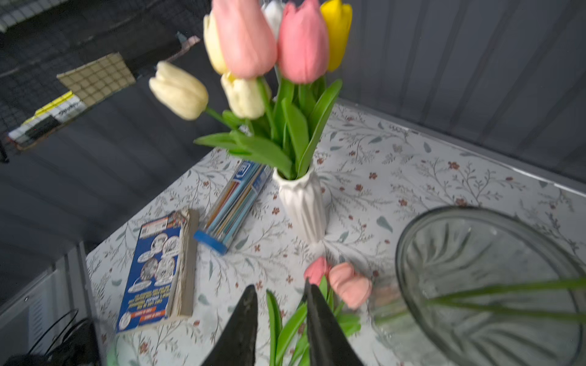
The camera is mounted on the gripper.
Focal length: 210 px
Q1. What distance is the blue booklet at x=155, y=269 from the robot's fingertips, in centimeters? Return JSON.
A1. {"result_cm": 39.4}

